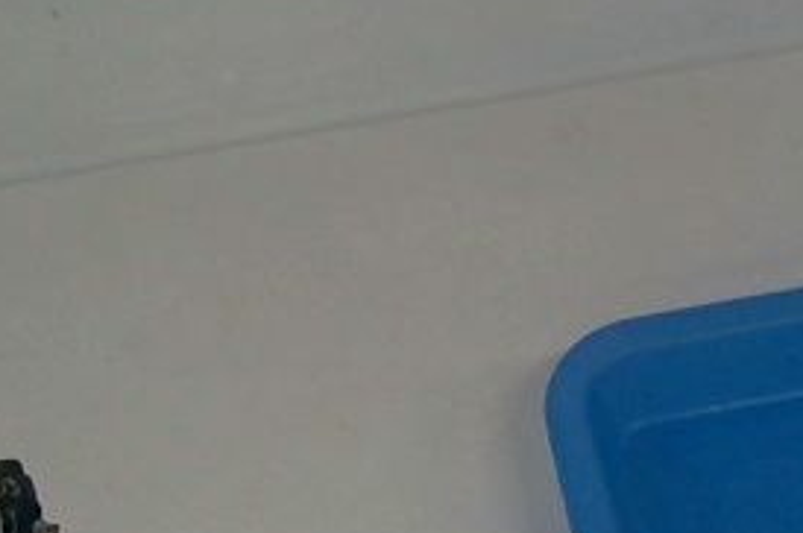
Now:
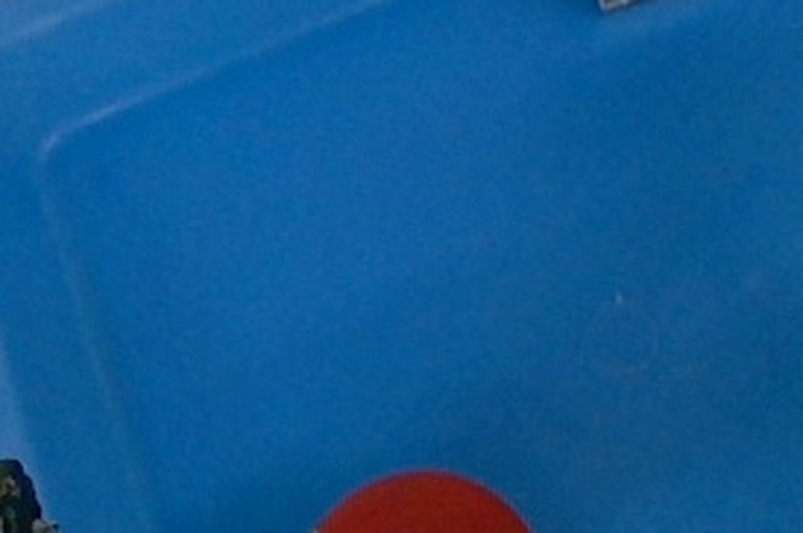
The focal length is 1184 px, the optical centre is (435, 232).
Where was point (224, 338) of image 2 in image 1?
out of view
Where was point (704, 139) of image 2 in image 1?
out of view
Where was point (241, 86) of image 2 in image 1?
[776, 419]
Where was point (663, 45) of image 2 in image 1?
out of view
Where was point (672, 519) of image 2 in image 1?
out of view
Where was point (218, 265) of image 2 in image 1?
out of view
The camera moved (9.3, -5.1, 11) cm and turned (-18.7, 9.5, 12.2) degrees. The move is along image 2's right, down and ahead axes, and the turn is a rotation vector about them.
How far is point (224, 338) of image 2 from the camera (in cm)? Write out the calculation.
Same point in image 1: out of view, so can't triangulate
Depth ~ 27.1 cm
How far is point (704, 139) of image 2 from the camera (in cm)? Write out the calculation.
Same point in image 1: out of view, so can't triangulate
Depth ~ 28.0 cm
